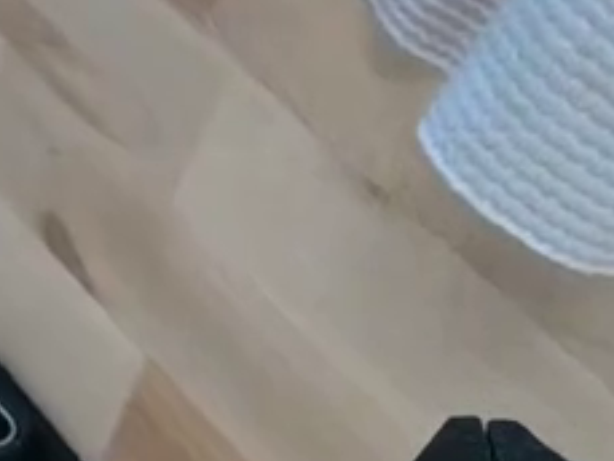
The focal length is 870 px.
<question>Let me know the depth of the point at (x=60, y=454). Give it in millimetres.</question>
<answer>279 millimetres</answer>
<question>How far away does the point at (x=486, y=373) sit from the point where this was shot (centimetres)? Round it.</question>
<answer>18 centimetres</answer>
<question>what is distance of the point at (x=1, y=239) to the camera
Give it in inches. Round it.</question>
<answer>11 inches</answer>
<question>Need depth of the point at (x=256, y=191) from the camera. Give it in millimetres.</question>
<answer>215 millimetres</answer>
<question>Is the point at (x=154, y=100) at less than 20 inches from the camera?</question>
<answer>yes</answer>
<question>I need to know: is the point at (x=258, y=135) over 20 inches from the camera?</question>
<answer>no</answer>
